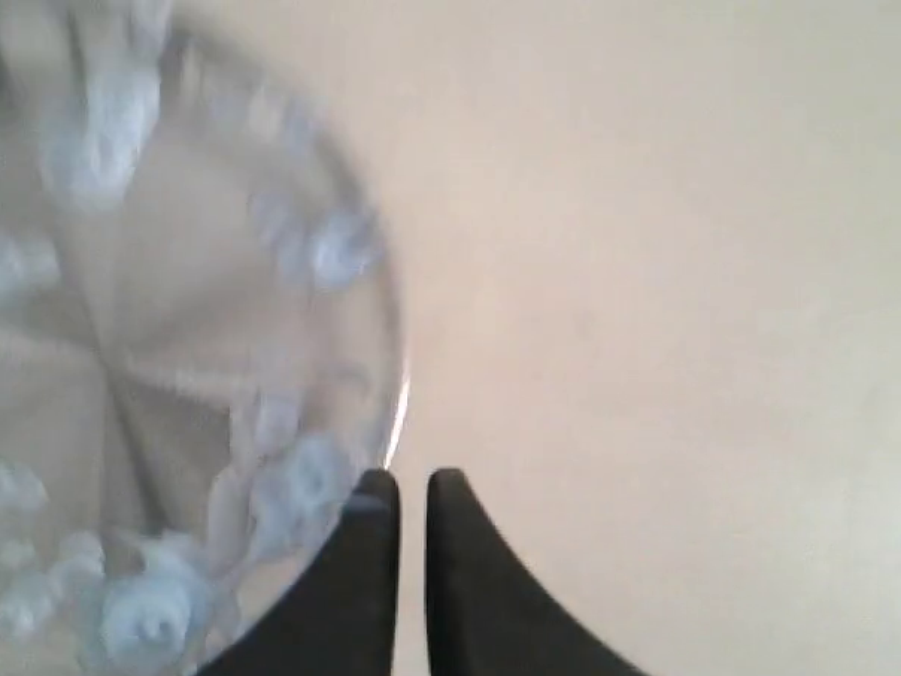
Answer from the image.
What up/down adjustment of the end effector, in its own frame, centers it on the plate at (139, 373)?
Down: 2.9 cm

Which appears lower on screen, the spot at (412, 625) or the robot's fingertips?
The spot at (412, 625)

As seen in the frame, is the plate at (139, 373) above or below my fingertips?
Above

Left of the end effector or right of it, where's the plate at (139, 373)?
Left

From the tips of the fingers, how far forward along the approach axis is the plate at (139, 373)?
12.7 cm

